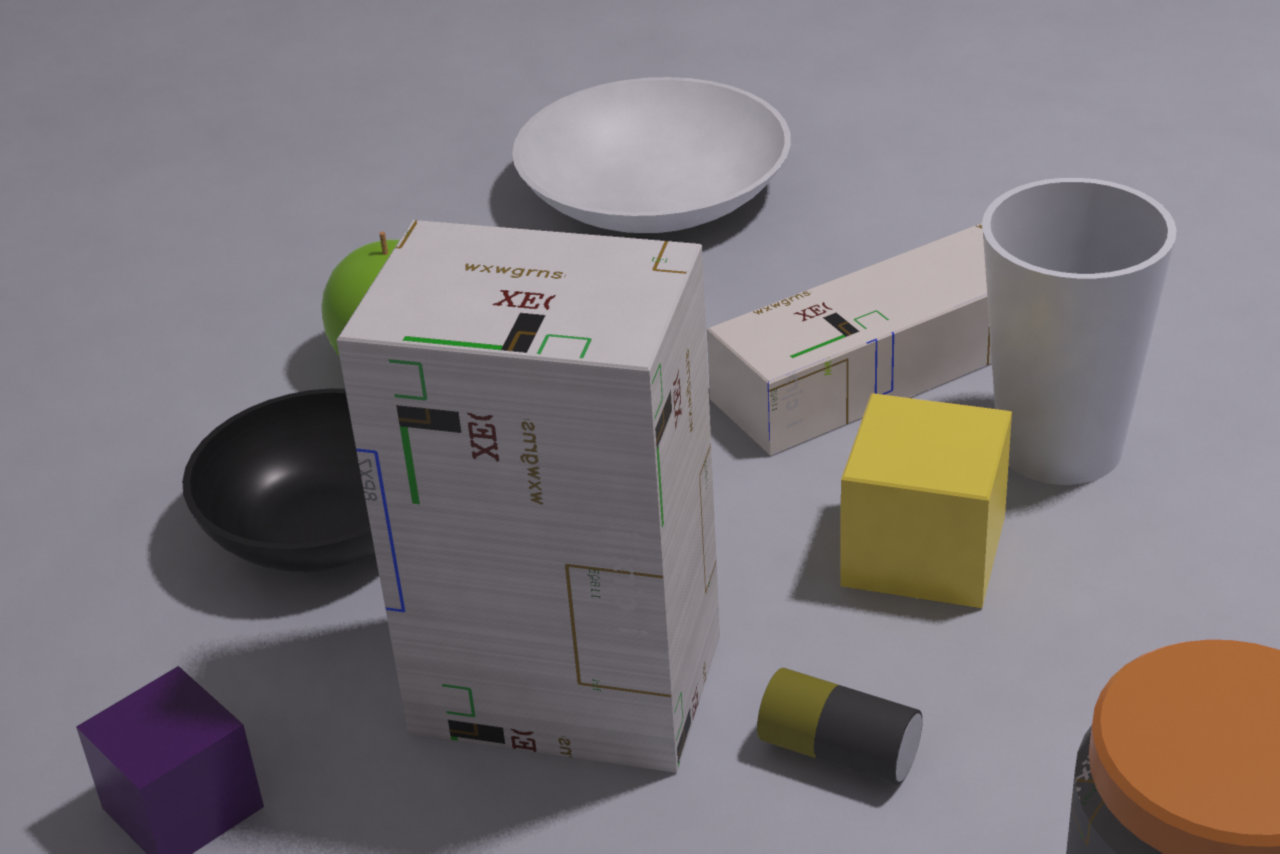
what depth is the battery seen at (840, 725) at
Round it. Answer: 26 in
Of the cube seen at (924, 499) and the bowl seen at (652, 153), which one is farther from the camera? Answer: the bowl
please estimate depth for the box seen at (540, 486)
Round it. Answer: 24 in
